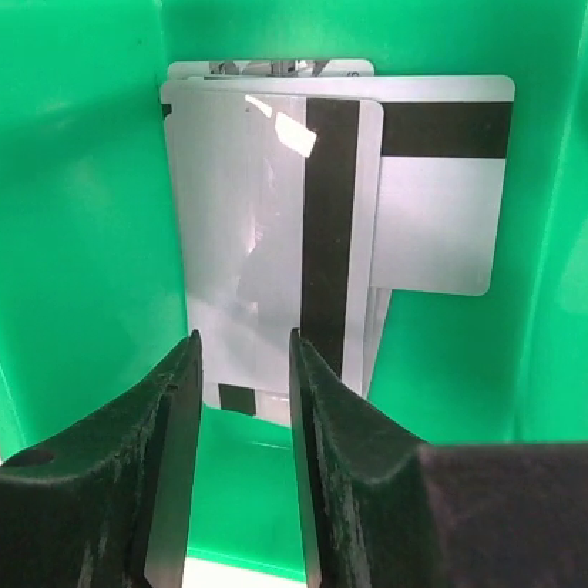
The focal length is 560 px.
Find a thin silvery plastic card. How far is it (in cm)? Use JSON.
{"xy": [274, 172], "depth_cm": 14.3}
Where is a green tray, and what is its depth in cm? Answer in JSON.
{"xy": [14, 53], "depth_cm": 9.8}
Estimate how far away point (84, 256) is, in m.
0.12
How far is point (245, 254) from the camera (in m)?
0.16
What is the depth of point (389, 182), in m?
0.14
